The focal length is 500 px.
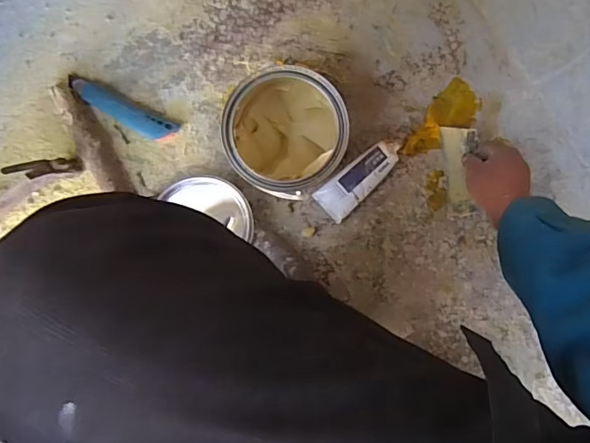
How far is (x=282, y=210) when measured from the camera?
29.52 inches

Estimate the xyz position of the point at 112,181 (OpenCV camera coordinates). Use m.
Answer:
(-0.256, -0.060, 0.747)

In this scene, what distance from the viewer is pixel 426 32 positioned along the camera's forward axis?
0.716 m

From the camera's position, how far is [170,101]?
750mm

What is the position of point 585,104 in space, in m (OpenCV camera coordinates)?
(0.447, -0.179, 0.709)

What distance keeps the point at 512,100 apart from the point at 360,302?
383 mm

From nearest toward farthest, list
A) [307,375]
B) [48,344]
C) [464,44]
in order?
[48,344]
[307,375]
[464,44]

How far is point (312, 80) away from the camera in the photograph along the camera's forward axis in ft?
1.921

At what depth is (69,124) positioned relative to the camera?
735mm

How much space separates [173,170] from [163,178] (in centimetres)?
1.9

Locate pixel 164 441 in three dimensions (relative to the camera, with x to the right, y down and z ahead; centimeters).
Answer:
(-6.3, 10.9, 27.0)

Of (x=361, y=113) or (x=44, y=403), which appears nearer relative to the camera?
(x=44, y=403)

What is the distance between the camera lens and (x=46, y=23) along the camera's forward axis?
2.471 ft

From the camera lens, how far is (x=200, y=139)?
2.465 feet

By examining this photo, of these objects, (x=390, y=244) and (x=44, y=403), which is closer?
(x=44, y=403)

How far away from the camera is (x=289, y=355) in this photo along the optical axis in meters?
0.295

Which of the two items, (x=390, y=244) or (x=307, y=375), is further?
(x=390, y=244)

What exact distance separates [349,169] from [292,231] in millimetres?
126

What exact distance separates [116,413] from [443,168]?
584 mm

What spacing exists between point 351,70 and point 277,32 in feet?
0.401

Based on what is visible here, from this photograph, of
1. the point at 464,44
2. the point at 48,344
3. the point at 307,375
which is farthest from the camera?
the point at 464,44

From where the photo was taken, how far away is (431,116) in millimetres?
724

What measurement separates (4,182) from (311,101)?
1.504 feet
